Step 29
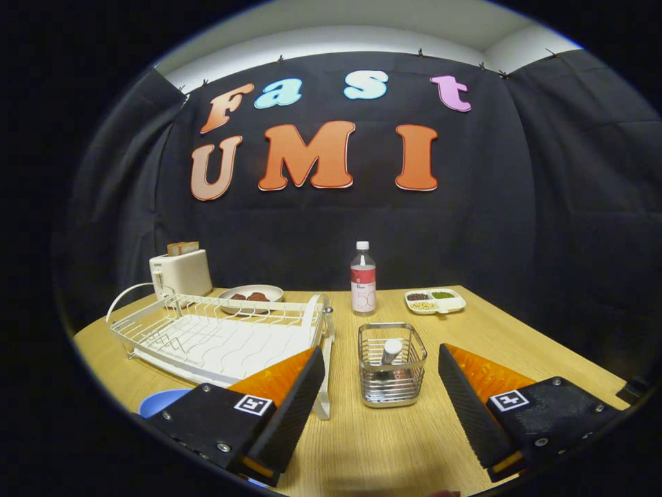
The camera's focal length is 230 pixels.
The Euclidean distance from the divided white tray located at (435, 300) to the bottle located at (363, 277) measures 19.8 cm.
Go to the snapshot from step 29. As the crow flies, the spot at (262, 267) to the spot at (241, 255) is 10.4 cm.
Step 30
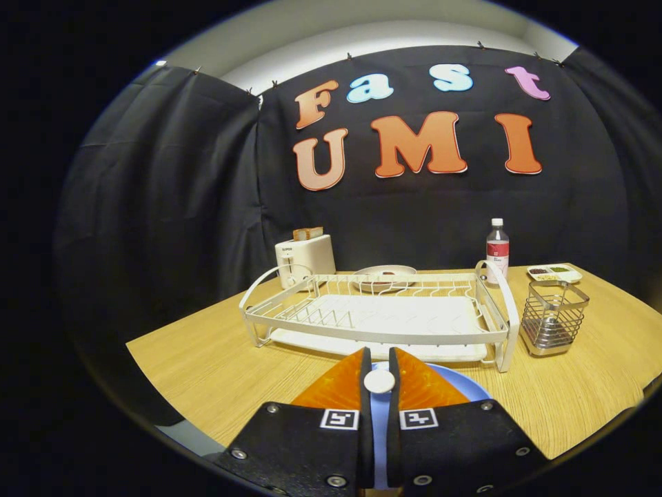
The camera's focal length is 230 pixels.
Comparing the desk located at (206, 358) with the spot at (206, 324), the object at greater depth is the spot at (206, 324).
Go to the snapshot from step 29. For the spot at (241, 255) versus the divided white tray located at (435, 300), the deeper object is the spot at (241, 255).
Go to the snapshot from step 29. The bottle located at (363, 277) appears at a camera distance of 47.2 cm.
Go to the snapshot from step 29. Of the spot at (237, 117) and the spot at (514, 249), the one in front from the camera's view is the spot at (514, 249).
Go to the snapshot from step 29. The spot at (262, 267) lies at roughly 81.5 cm from the camera.
